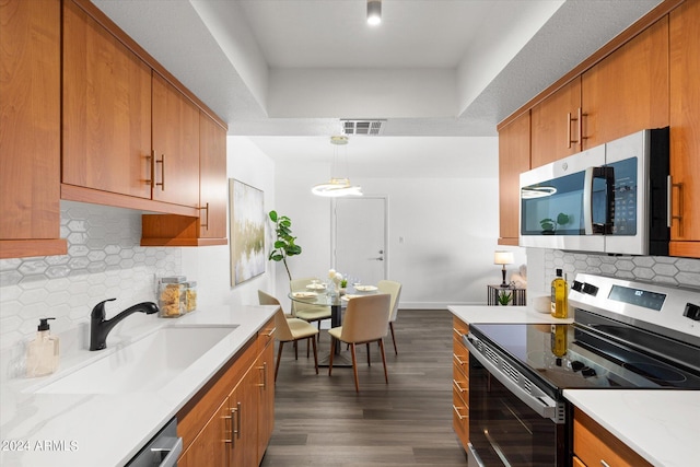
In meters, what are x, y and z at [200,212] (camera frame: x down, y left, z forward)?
(-0.12, 0.86, 2.18)

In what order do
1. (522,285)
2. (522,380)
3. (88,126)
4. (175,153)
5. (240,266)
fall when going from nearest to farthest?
(88,126) < (522,380) < (175,153) < (240,266) < (522,285)

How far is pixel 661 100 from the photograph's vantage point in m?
1.29

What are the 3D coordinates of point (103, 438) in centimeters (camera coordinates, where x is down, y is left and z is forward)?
(49, 59, 91)

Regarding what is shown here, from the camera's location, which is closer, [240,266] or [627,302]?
[627,302]

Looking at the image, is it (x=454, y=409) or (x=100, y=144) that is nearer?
(x=100, y=144)

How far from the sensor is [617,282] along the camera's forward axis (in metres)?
1.76

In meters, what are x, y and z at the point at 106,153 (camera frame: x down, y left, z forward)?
(-0.28, 0.85, 1.32)

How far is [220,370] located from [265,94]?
67.0 inches

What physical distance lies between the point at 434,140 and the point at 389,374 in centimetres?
254

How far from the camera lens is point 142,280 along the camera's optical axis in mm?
2105

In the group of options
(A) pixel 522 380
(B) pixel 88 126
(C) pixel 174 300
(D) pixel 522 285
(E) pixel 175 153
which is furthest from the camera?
(D) pixel 522 285

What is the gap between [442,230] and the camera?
22.3ft

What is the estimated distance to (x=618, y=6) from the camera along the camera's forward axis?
1296 mm

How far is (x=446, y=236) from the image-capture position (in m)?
6.80

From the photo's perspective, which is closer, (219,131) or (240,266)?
(219,131)

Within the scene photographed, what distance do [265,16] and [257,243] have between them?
9.67 feet

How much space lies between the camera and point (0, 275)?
1233mm

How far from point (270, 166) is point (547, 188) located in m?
4.19

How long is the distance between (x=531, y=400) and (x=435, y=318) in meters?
4.79

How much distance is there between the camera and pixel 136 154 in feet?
4.94

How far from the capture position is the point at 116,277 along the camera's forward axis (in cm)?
187

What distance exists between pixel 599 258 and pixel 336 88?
6.17ft
